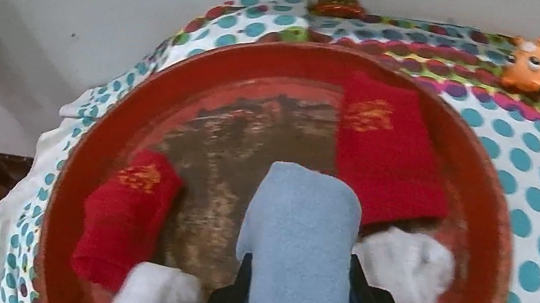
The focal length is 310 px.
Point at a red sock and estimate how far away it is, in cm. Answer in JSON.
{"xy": [385, 156], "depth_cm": 18.6}
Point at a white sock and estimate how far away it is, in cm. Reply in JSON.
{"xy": [156, 297], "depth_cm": 14.0}
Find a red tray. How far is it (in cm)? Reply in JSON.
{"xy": [233, 111], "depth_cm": 27.1}
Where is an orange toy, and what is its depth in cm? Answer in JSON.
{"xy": [527, 71], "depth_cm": 24.7}
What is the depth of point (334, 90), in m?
0.276
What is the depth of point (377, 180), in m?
0.183
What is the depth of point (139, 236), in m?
0.171
